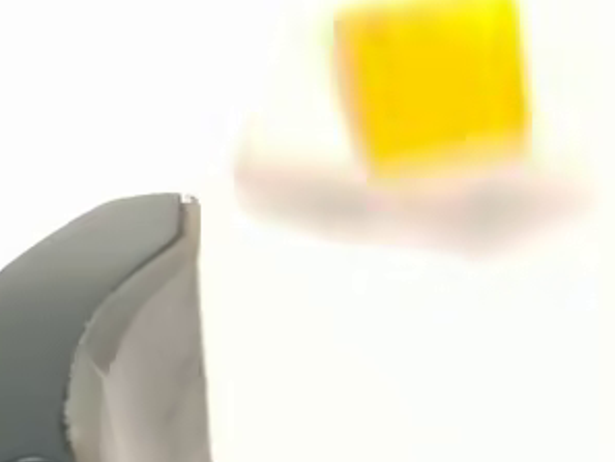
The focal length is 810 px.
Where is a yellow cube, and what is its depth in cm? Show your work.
Pixel: (429, 61)
Endpoints: (344, 93), (520, 65)
Size in the image = √((520 - 344)² + (93 - 65)²) = 178 px
Physical size ≈ 4.3 cm
Distance from the camera = focal length · physical size / size in the image = 810 · 4.3 / 178 = 19.6 cm
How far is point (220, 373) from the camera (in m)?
0.282
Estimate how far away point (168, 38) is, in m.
0.237
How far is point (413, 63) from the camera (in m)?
0.201
